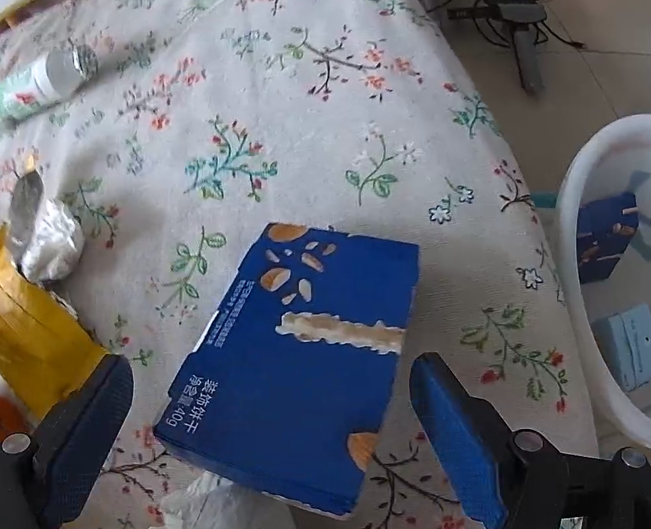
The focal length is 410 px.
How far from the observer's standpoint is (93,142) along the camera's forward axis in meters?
0.210

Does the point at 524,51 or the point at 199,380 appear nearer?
the point at 199,380

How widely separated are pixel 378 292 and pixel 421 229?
0.164 feet

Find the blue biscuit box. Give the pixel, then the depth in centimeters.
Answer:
(303,368), 11.2 centimeters

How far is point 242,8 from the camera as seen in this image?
0.742 ft

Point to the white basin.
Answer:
(595, 182)

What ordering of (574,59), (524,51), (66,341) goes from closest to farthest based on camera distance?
(66,341) → (524,51) → (574,59)

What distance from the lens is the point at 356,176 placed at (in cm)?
17.8

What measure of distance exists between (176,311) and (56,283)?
0.258 ft

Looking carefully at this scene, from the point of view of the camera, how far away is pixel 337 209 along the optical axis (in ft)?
0.572

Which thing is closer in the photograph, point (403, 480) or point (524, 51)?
point (403, 480)

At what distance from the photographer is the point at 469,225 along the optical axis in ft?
0.537

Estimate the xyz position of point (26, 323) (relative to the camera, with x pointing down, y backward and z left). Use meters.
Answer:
(0.031, -0.160, 0.145)

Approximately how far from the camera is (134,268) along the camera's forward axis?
180 mm

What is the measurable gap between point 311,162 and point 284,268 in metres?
0.068

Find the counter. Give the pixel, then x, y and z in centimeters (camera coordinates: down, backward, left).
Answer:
(270, 63), at (-11.2, -20.6, 2.8)

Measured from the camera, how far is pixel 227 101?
0.202m

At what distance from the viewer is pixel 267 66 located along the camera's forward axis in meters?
0.206

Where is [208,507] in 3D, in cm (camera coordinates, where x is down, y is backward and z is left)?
(7.1, -10.0, 3.1)

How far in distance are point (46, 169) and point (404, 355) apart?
237 millimetres
